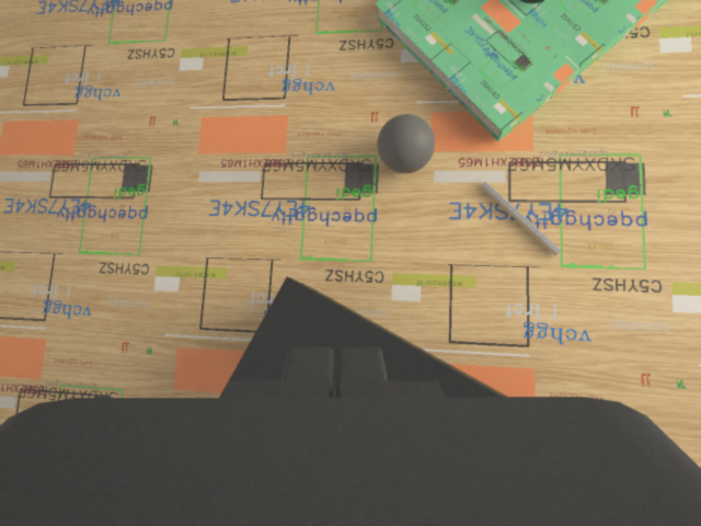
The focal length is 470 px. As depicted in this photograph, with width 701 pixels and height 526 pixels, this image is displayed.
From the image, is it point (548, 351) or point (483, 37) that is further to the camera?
point (483, 37)

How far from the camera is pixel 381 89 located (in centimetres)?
38.0

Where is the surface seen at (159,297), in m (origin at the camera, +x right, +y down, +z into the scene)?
(-0.155, 0.028, 0.380)

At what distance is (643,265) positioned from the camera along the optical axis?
1.081ft

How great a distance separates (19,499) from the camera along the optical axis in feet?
0.177

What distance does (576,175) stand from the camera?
34.6cm

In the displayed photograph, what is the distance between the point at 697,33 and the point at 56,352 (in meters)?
0.559

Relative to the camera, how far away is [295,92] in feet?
1.282

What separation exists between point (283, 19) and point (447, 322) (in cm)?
29.1

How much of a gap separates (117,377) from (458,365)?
26.7 centimetres

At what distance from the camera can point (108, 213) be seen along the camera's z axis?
399 millimetres

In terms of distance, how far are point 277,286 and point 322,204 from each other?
0.074m

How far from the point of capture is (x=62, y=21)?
0.438 metres

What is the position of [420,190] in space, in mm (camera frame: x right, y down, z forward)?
(54, -56, 362)

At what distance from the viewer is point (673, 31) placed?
1.155 feet

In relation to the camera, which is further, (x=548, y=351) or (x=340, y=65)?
(x=340, y=65)

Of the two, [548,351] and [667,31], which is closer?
[548,351]

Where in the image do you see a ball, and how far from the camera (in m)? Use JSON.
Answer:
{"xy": [405, 144], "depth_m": 0.326}
